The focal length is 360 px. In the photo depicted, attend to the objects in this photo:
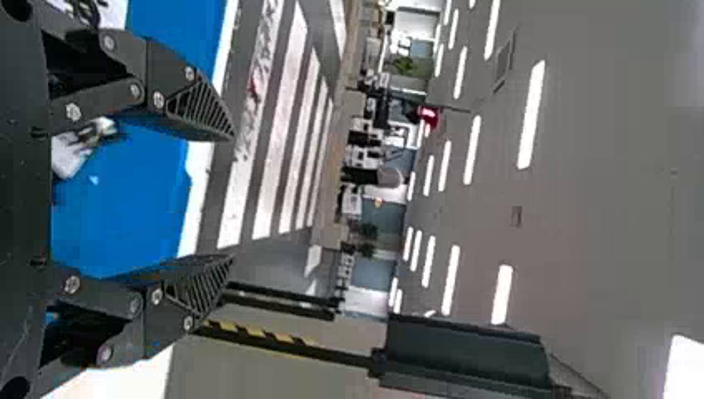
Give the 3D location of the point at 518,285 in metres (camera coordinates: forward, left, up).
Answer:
(3.680, -1.706, -0.902)

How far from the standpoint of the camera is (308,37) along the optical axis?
3.819 metres

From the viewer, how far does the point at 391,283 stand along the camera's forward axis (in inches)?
446.29

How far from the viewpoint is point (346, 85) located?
260.69 inches

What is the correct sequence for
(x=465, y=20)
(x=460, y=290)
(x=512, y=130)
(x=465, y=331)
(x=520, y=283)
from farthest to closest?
(x=465, y=20)
(x=460, y=290)
(x=512, y=130)
(x=520, y=283)
(x=465, y=331)

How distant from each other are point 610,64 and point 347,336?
9.338ft

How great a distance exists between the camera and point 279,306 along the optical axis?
2.208 metres

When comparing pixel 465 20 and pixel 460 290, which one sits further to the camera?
pixel 465 20

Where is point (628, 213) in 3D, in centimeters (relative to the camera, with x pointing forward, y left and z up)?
(231.6, -179.2, -10.5)

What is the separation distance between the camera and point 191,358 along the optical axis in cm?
221.4

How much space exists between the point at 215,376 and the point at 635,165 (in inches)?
118.17

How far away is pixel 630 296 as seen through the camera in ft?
7.144

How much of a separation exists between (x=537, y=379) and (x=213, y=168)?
1.964m

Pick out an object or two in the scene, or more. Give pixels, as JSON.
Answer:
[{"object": "white-and-black package", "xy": [78, 150]}]

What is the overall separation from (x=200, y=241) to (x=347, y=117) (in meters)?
4.741

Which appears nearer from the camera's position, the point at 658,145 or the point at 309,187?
the point at 658,145

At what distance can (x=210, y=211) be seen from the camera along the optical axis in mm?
2203

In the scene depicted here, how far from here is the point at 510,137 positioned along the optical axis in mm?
4588
